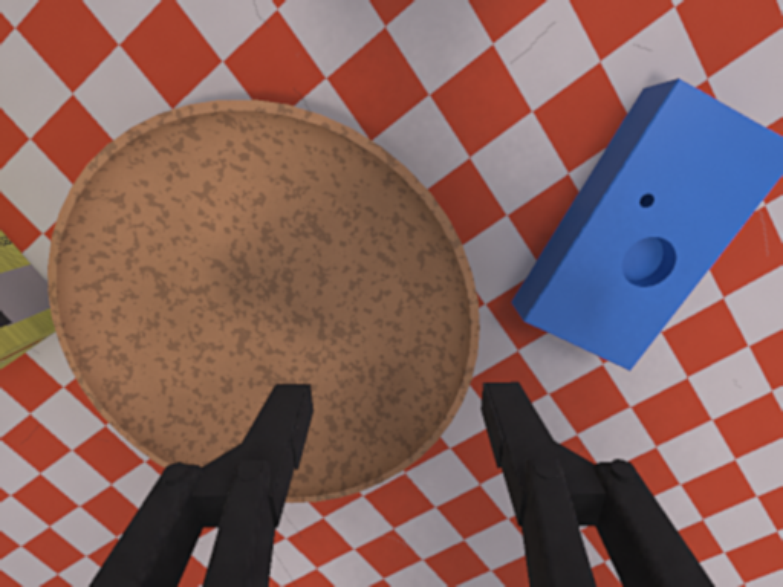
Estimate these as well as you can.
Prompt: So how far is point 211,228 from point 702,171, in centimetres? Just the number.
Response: 17.6

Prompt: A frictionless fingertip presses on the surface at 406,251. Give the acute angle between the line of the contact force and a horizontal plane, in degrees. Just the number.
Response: 69

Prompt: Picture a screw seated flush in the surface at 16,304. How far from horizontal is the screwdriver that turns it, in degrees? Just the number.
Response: 0

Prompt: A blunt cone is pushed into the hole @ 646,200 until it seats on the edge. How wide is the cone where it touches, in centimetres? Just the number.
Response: 0.5

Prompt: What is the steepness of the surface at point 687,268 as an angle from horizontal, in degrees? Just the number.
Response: 0

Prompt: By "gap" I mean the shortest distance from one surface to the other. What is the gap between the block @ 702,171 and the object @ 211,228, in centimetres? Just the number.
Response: 1.6

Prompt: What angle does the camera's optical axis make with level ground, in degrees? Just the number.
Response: 71

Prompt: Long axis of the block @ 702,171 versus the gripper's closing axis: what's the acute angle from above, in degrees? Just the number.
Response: 64

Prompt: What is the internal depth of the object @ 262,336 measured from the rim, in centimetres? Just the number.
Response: 1.6

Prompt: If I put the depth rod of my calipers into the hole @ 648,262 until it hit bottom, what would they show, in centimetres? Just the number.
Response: 0.8

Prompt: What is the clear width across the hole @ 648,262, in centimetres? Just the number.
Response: 1.8

